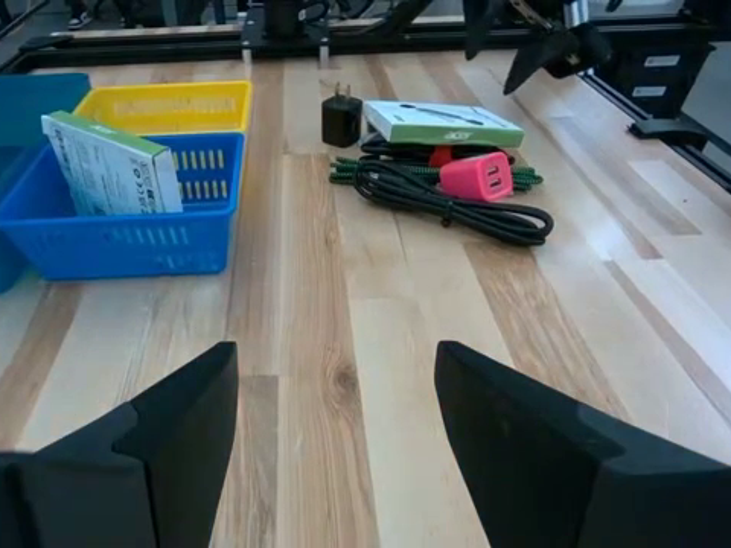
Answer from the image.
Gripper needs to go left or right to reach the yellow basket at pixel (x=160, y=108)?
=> left
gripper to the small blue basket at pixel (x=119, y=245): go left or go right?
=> left
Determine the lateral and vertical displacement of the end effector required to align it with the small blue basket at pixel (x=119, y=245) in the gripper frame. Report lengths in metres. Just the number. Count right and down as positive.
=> -0.125, 0.032
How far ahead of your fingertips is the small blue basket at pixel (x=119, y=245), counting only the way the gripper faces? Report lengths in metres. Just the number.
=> 0.206
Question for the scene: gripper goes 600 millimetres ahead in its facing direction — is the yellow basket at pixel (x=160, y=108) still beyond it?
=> No.
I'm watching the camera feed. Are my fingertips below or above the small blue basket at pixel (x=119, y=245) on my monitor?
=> Below.
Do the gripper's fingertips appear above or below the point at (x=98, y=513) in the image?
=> Above.
